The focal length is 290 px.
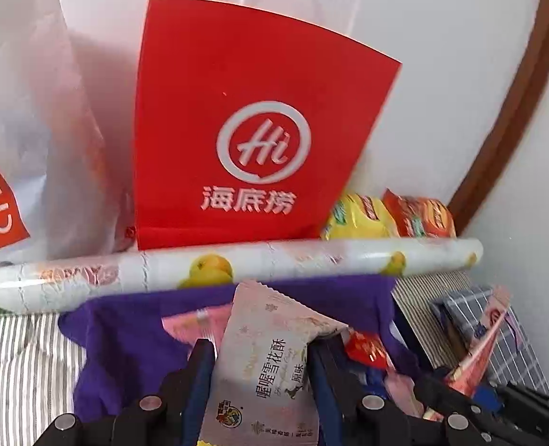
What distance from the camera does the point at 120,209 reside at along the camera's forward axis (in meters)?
0.293

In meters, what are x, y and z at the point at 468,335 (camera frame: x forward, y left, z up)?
(0.319, -0.272, -0.142)

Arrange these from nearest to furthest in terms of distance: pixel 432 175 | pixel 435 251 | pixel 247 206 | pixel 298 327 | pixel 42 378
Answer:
pixel 298 327 < pixel 42 378 < pixel 247 206 < pixel 435 251 < pixel 432 175

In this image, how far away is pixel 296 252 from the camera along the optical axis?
30.2 centimetres

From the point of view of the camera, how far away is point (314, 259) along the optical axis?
0.310 metres

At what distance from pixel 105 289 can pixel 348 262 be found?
0.258 m

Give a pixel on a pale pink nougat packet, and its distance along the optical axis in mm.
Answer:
(265, 380), 98 mm

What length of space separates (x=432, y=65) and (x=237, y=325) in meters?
0.504

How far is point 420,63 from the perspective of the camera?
38.5 centimetres

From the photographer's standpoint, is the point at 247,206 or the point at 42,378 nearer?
the point at 42,378

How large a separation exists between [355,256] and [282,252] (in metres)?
0.096

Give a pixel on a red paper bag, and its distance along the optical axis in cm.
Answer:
[246,133], 24.3 cm

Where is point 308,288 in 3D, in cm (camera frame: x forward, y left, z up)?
(31.0, -3.7, -7.0)

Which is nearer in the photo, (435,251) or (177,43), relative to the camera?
(177,43)

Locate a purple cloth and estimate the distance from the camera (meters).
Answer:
(131, 347), 0.217 meters

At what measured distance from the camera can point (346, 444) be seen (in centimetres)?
5.4

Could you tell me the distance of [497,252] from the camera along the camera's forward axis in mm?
557

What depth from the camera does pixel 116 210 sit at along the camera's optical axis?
0.912 ft

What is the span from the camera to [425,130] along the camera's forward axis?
482mm

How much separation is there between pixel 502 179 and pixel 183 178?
694 millimetres
